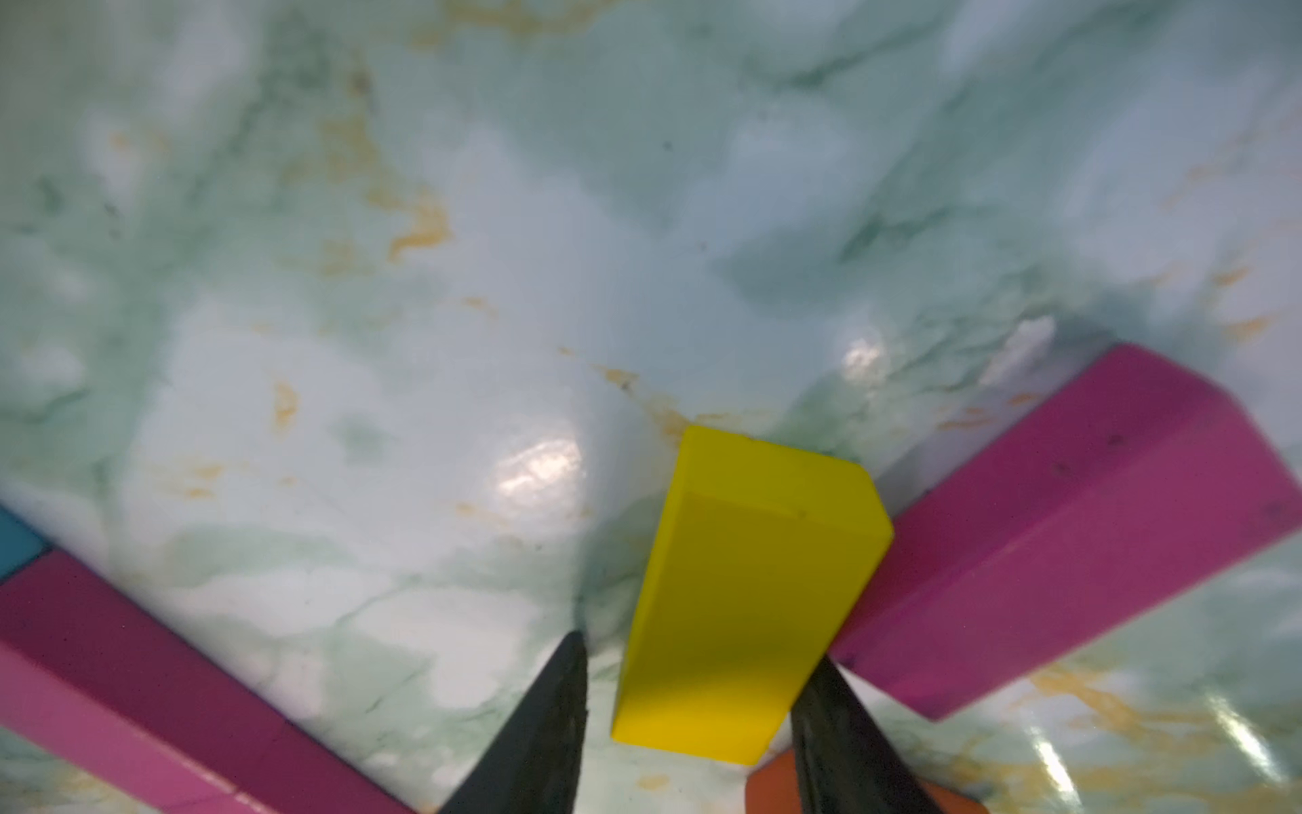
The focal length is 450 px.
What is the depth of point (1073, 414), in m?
0.064
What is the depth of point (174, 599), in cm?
9.4
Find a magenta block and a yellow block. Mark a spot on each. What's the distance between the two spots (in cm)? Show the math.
Magenta block: at (1132, 487), depth ~ 5.9 cm
Yellow block: at (775, 532), depth ~ 6.2 cm
Gap across the image ~ 4.6 cm
Depth gap = 6.2 - 5.9 = 0.3 cm
Distance = sqrt(gap across the image**2 + depth gap**2) = sqrt(4.6**2 + 0.3**2) = 4.6 cm
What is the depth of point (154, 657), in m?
0.094
